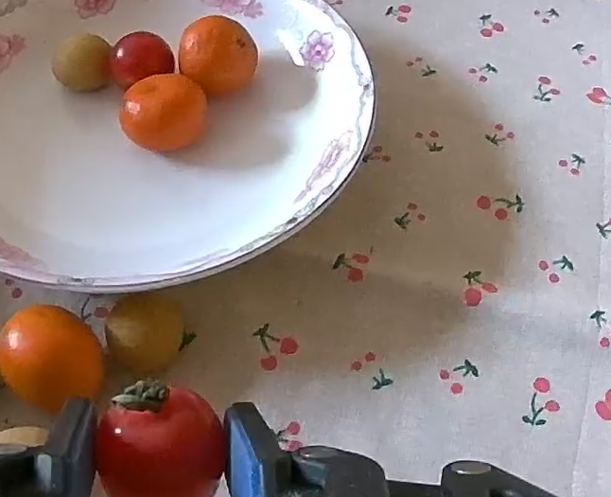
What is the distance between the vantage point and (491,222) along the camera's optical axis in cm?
27.0

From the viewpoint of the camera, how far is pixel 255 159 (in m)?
0.28

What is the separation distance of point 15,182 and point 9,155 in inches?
0.60

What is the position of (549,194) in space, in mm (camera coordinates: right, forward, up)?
(102, 279, 22)

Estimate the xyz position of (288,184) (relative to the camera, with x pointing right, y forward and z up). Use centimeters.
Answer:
(-0.6, 26.3, 2.4)

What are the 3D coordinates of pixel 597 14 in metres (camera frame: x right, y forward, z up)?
(0.162, 0.343, 0.122)

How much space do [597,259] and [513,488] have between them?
19.5 cm

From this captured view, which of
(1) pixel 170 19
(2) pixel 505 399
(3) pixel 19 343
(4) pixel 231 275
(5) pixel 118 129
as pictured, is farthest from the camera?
(1) pixel 170 19

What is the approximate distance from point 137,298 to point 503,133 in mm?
172

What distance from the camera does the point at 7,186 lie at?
0.26m

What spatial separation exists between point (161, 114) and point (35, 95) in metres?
0.07

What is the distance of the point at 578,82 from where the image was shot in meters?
0.32

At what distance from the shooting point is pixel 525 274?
0.26 meters

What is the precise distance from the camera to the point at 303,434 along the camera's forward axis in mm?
223

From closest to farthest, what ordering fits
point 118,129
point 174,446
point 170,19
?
point 174,446 < point 118,129 < point 170,19

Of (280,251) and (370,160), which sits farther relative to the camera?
(370,160)

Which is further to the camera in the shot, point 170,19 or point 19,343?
point 170,19

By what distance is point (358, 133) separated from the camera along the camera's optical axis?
24.9 cm

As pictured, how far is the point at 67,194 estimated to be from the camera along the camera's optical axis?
265mm

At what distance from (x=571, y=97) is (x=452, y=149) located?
74 millimetres

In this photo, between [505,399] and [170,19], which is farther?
[170,19]

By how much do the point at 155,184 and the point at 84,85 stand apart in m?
0.06

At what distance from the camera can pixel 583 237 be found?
267mm
